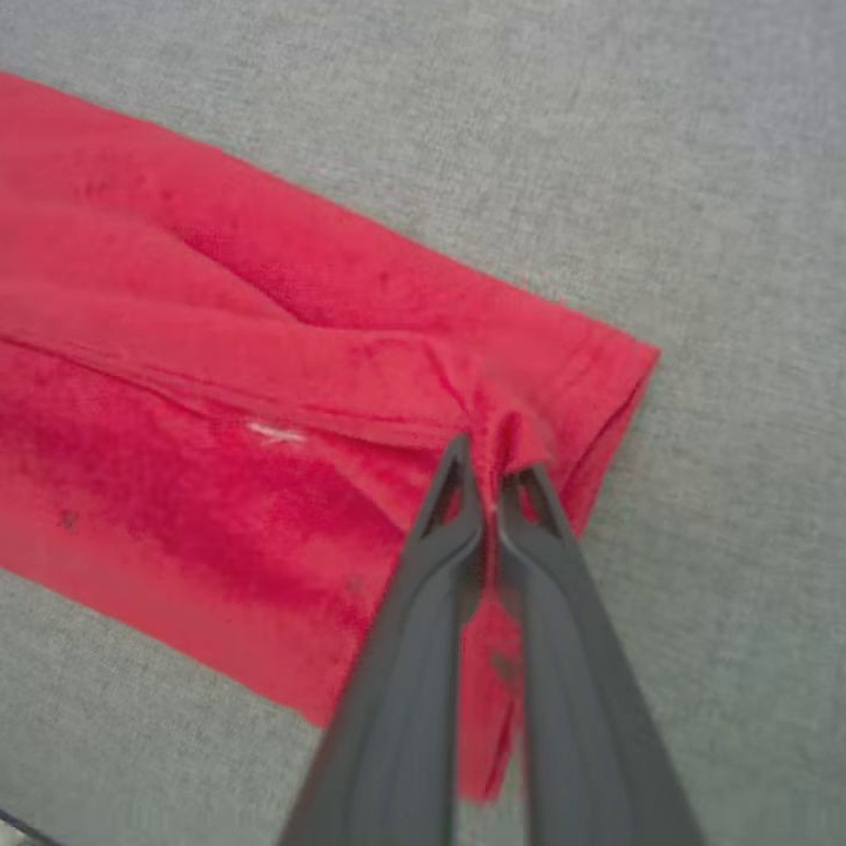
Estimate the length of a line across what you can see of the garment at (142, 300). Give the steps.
True size ≈ 14.0 cm
Opposite edges: (19, 574), (211, 148)
Size in the image = √((211 − 19)² + (574 − 148)²) = 467 px
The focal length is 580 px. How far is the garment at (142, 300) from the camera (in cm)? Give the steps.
Depth = focal length × true size ÷ size in the image = 580 × 14.0 ÷ 467 = 17.4 cm
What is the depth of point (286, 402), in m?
0.15
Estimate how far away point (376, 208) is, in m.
0.17
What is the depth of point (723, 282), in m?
0.16
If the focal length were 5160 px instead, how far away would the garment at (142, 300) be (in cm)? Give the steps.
Depth = focal length × true size ÷ size in the image = 5160 × 14.0 ÷ 467 = 154.7 cm
